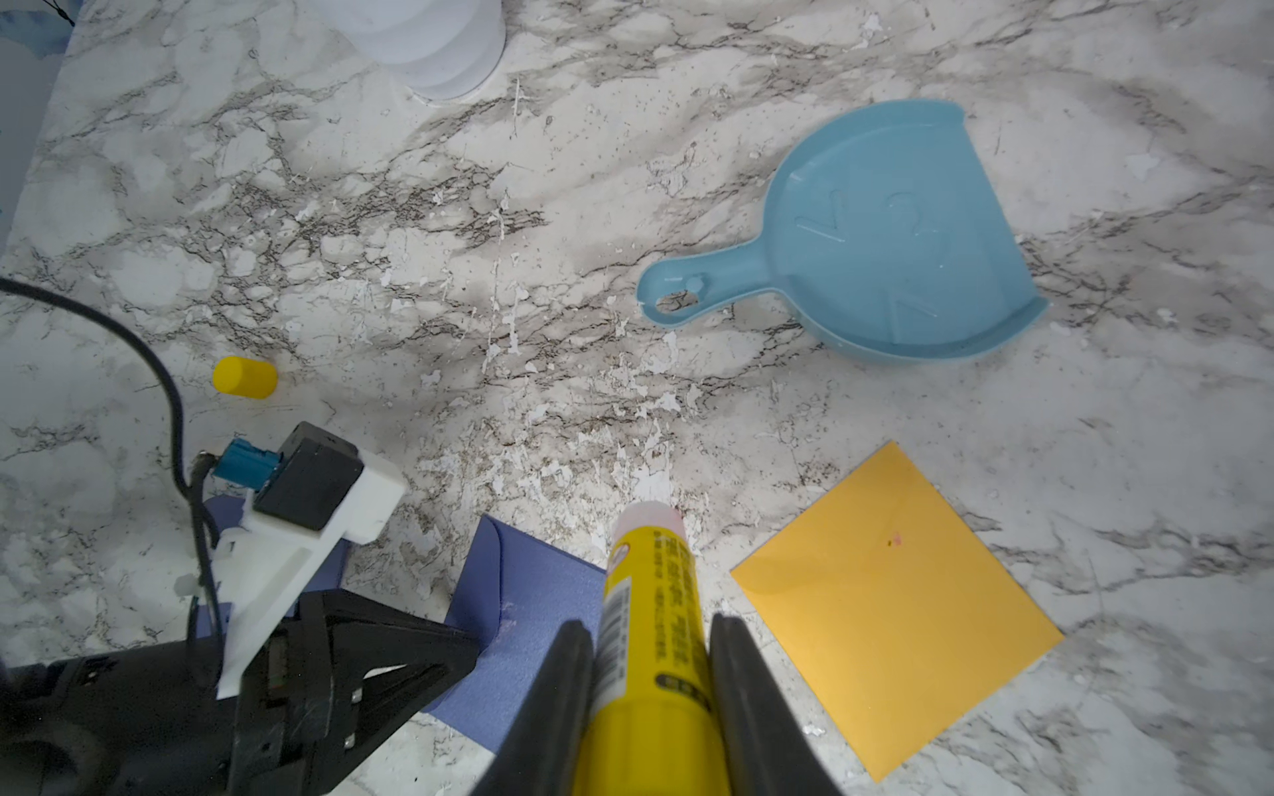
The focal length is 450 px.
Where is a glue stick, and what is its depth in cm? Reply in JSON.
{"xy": [652, 750], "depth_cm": 5.8}
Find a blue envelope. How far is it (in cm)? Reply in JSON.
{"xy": [524, 587], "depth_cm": 26.3}
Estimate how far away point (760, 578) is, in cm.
23.9
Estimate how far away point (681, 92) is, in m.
0.30
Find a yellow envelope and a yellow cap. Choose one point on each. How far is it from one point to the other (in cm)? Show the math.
Yellow envelope: pixel (904, 623), depth ~ 22.2 cm
Yellow cap: pixel (241, 377), depth ~ 30.7 cm
Gap across the image ~ 42.3 cm
Depth gap = 30.7 - 22.2 = 8.5 cm
Straight-line distance = sqrt(gap across the image**2 + depth gap**2) = sqrt(42.3**2 + 8.5**2) = 43.1 cm
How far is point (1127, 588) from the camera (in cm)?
20.7
